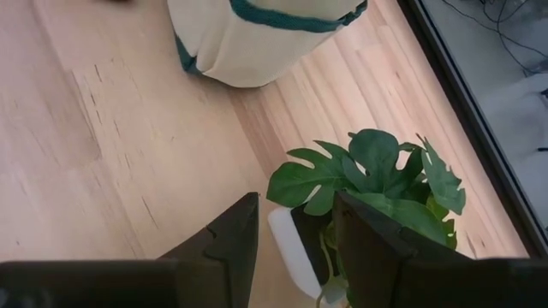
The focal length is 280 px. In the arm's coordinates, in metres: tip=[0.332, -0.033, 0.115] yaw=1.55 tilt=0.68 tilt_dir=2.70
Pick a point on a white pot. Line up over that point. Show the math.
White pot: pixel (278, 223)
Going straight down, the gripper lands at: (271, 208)
Offset right in the image ≈ 0.030 m
Offset up in the image ≈ -0.006 m
Image right, in the arm's axes = (cos(yaw), sin(yaw)) = (cos(1.55), sin(1.55)) = (0.021, 1.000)
Image up, in the arm's axes = (-sin(yaw), cos(yaw)) = (-1.000, 0.021)
Move = offset right * image right + offset up * image up = 0.030 * (0.021, 1.000) + (-0.006) * (-1.000, 0.021) = (0.007, 0.030) m
Target = tip + move = (0.332, -0.033) + (0.007, 0.030) = (0.339, -0.003) m
Length of the move = sqrt(0.007^2 + 0.030^2) = 0.031 m
Lined up before moving (within 0.02 m)? 0.031 >= 0.02, so no
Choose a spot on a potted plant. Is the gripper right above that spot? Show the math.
Potted plant: pixel (415, 193)
Going straight down, the gripper lands at: (271, 208)
Offset right in the image ≈ 0.072 m
Offset up in the image ≈ 0.007 m
Image right, in the arm's axes = (cos(yaw), sin(yaw)) = (cos(1.55), sin(1.55)) = (0.021, 1.000)
Image up, in the arm's axes = (-sin(yaw), cos(yaw)) = (-1.000, 0.021)
Move = offset right * image right + offset up * image up = 0.072 * (0.021, 1.000) + 0.007 * (-1.000, 0.021) = (-0.005, 0.072) m
Target = tip + move = (0.332, -0.033) + (-0.005, 0.072) = (0.327, 0.039) m
Length of the move = sqrt((-0.005)^2 + 0.072^2) = 0.072 m
Lined up (within 0.02 m)? 0.072 >= 0.02, so no
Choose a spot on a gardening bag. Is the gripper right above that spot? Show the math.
Gardening bag: pixel (242, 38)
Going straight down, the gripper lands at: (271, 208)
Offset right in the image ≈ -0.015 m
Offset up in the image ≈ 0.103 m
Image right, in the arm's axes = (cos(yaw), sin(yaw)) = (cos(1.55), sin(1.55)) = (0.021, 1.000)
Image up, in the arm's axes = (-sin(yaw), cos(yaw)) = (-1.000, 0.021)
Move = offset right * image right + offset up * image up = -0.015 * (0.021, 1.000) + 0.103 * (-1.000, 0.021) = (-0.103, -0.013) m
Target = tip + move = (0.332, -0.033) + (-0.103, -0.013) = (0.229, -0.046) m
Length of the move = sqrt((-0.103)^2 + (-0.013)^2) = 0.104 m
Lined up (within 0.02 m)? 0.104 >= 0.02, so no
